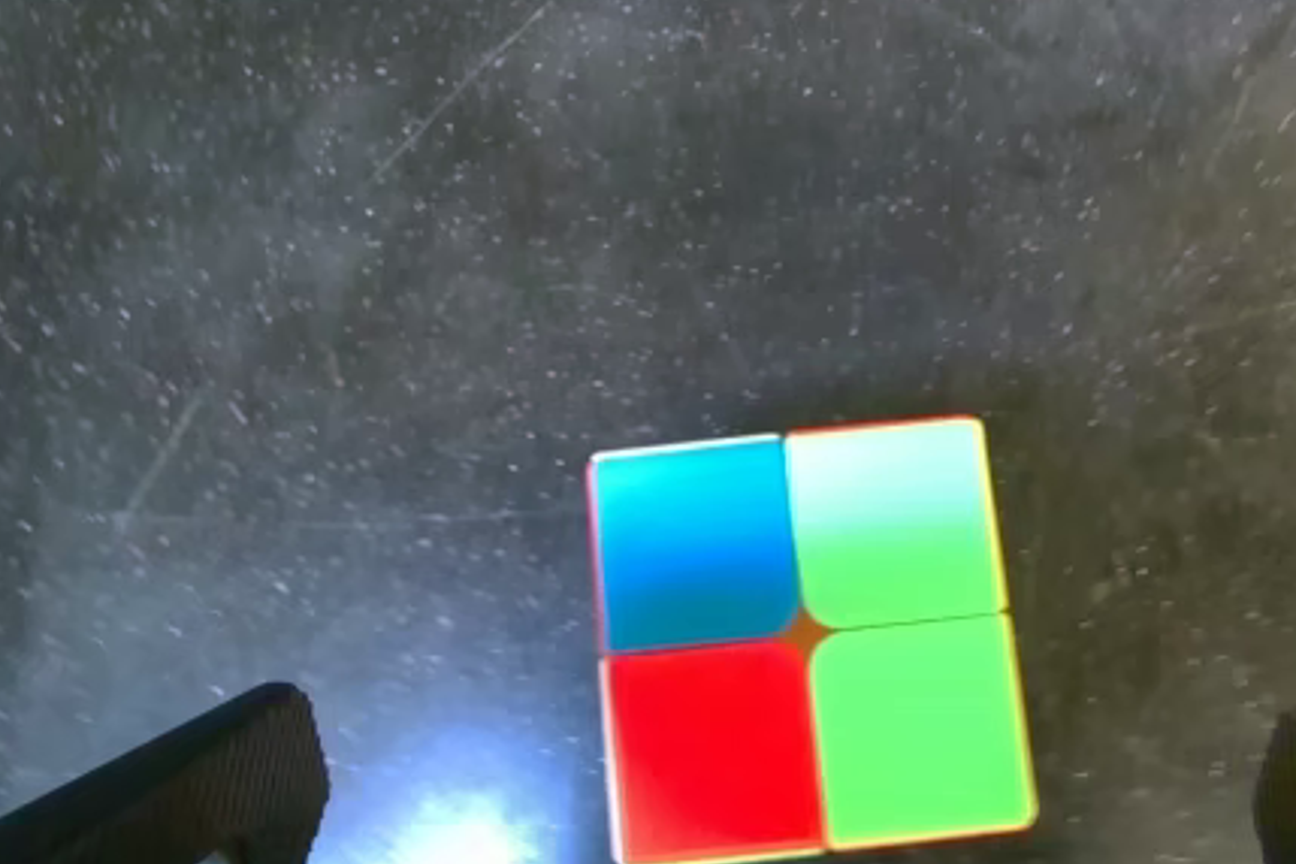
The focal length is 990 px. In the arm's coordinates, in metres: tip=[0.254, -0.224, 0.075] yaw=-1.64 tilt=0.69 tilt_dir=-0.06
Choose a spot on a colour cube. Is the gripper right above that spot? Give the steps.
Colour cube: pixel (805, 638)
Going straight down, the gripper lands at: (796, 698)
Offset right in the picture ≈ 0.001 m
Offset up in the picture ≈ 0.007 m
Picture right, in the arm's axes = (cos(yaw), sin(yaw)) = (cos(-1.64), sin(-1.64)) = (-0.069, -0.998)
Picture up, in the arm's axes = (-sin(yaw), cos(yaw)) = (0.998, -0.069)
Move = offset right * picture right + offset up * picture up = 0.001 * (-0.069, -0.998) + 0.007 * (0.998, -0.069) = (0.007, -0.001) m
Target = tip + move = (0.254, -0.224) + (0.007, -0.001) = (0.261, -0.225) m
Length of the move = sqrt(0.007^2 + (-0.001)^2) = 0.007 m
Lined up (within 0.02 m)? 0.007 < 0.02, so yes
